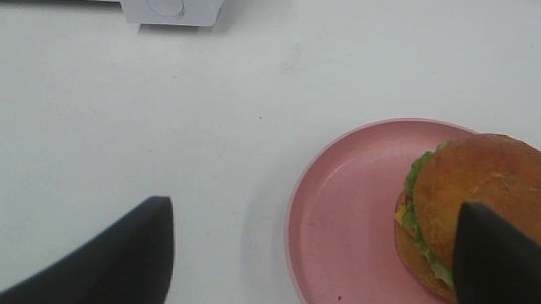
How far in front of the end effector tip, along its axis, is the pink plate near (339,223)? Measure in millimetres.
228 millimetres.
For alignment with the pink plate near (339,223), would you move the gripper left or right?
Right.
